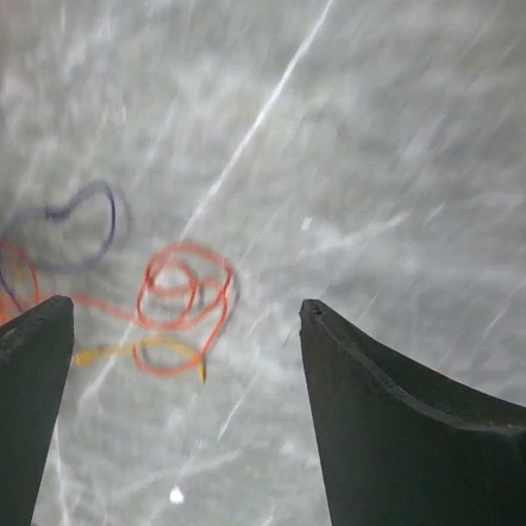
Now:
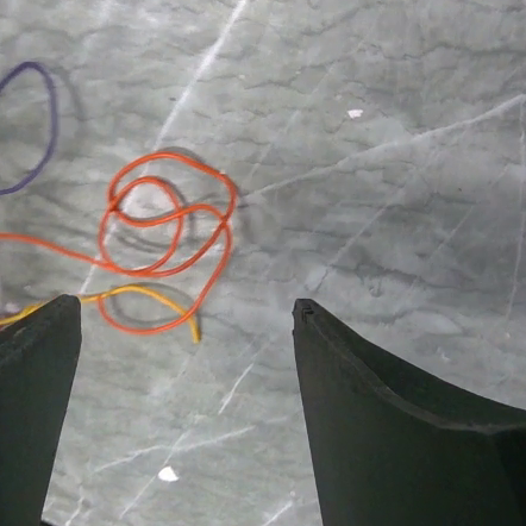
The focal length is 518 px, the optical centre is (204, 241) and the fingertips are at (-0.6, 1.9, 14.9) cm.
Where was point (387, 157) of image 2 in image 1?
[328, 251]
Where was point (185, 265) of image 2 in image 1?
[195, 323]
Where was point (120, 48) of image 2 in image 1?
[159, 178]
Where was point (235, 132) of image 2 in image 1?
[231, 234]
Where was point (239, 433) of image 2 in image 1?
[232, 457]
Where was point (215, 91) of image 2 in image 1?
[219, 207]
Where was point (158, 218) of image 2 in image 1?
[178, 289]
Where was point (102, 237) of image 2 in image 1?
[139, 303]
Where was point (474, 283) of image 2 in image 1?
[389, 337]
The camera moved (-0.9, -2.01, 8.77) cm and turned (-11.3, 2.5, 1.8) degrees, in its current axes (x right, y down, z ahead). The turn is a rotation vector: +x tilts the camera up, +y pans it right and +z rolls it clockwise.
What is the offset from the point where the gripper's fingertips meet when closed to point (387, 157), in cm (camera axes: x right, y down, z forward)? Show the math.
Same point in image 1: (328, 251)
Lens distortion: small
Corrected for the turn = (328, 251) rotated by (11.3, -2.5, -1.8) degrees = (305, 145)
Parallax in x = 305 − 387 = -82 px
Pixels from centre = 305 − 204 = 101 px
Depth = (focal length × move right − pixels from centre × move ahead) / parallax = (518 × (-0.9) − 101 × 8.77) / (-82) = (-466.2 − 885.77) / (-82) = -1351.97 / (-82) = 16.5 cm
Right of the camera = (x − centre x) × depth / focal length = (387 − 204) × 16.5 / 518 = 5.8 cm
Down from the camera = (y − centre y) × depth / focal length = (157 − 241) × 16.5 / 518 = -2.7 cm
Offset = (right, down, depth) − fingertips = (5.8, -2.7, 16.5) − (-0.6, 1.9, 14.9) = (6.4, -4.6, 1.6) cm
Between the fingers? no
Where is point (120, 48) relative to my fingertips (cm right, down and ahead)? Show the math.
Same point in image 1: (159, 178)
Lens distortion: small
Corrected for the turn = (159, 178) rotated by (11.3, -2.5, -1.8) degrees = (130, 72)
Parallax in y = 72 − 48 = 24 px
Pixels from centre = 72 − 241 = -169 px
Depth = (focal length × move down − pixels from centre × move ahead) / parallax = (518 × (-2.01) − (-169) × 8.77) / 24 = (-1041.18 − (-1482.13)) / 24 = 440.95 / 24 = 18.4 cm
Right of the camera = (x − centre x) × depth / focal length = (120 − 204) × 18.4 / 518 = -3.0 cm
Down from the camera = (y − centre y) × depth / focal length = (48 − 241) × 18.4 / 518 = -6.9 cm
Offset = (right, down, depth) − fingertips = (-3.0, -6.9, 18.4) − (-0.6, 1.9, 14.9) = (-2.4, -8.8, 3.5) cm
Between the fingers? no
